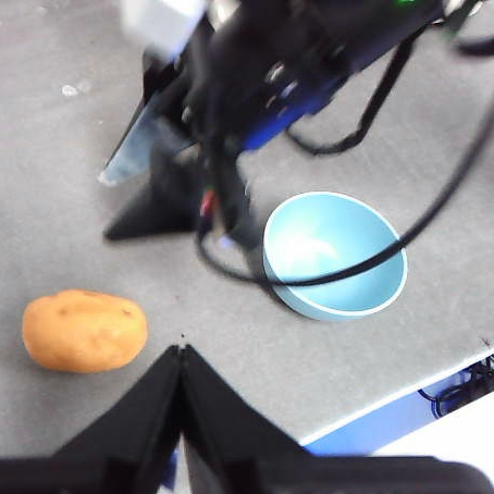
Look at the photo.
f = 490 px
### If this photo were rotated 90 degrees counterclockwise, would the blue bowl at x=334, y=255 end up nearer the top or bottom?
Top.

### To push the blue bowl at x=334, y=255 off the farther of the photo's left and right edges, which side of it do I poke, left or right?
Right.

